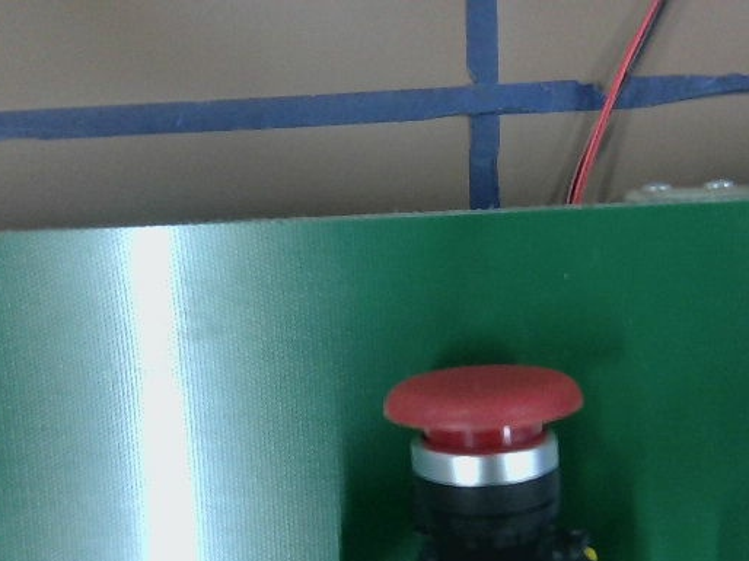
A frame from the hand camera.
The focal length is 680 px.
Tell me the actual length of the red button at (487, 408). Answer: 4.1 cm
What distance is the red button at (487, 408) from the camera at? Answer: 13.2 cm
